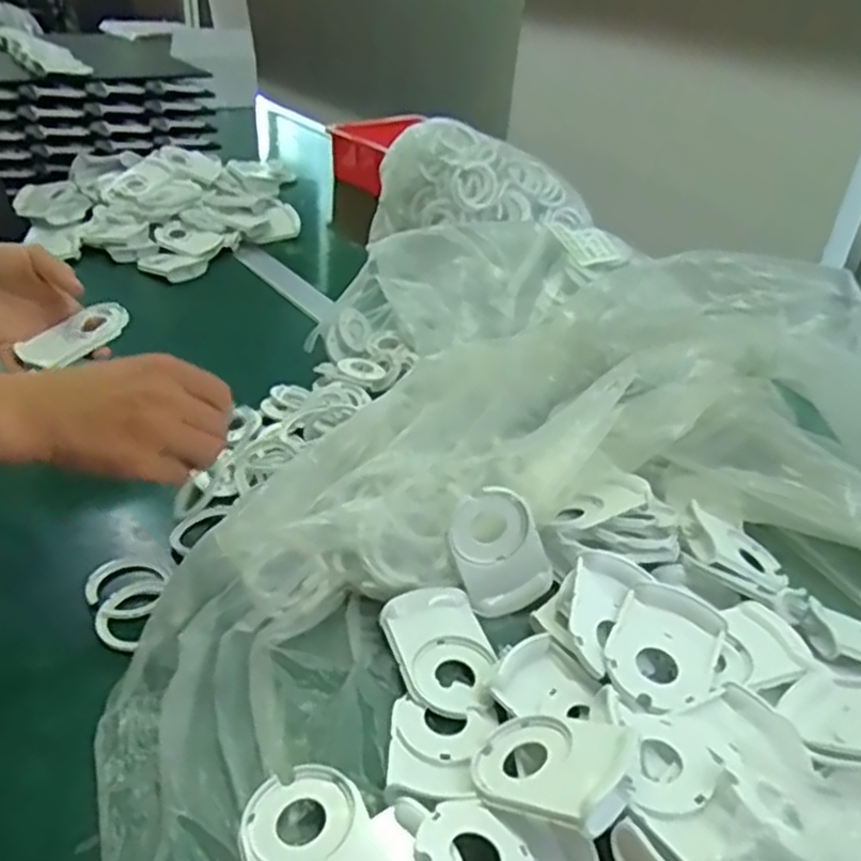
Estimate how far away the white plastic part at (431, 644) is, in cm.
44.6
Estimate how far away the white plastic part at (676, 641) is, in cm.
42.9
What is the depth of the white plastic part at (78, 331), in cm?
60.6
